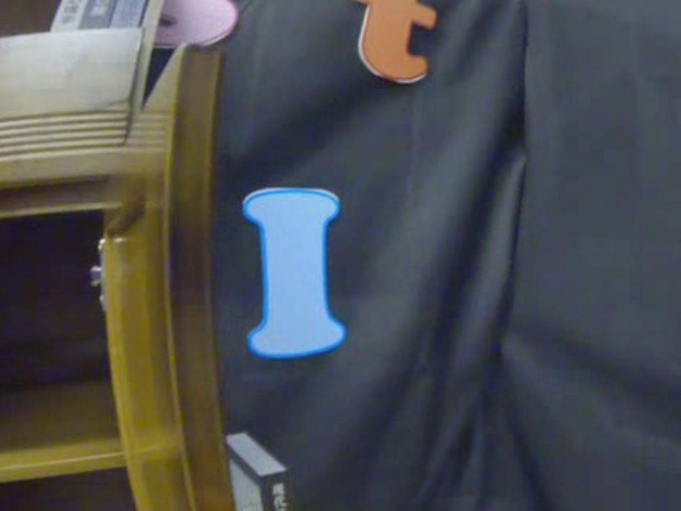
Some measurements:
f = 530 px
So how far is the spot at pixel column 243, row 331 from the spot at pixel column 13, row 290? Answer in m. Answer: 0.382 m
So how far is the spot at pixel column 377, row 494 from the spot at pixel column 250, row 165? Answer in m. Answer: 0.731 m
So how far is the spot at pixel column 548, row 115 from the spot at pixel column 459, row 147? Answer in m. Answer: 0.206 m
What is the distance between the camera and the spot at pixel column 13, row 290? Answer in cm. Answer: 56.6 cm
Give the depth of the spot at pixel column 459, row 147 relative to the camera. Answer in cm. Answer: 99.5 cm
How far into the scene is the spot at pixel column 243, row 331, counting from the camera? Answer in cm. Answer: 82.0 cm
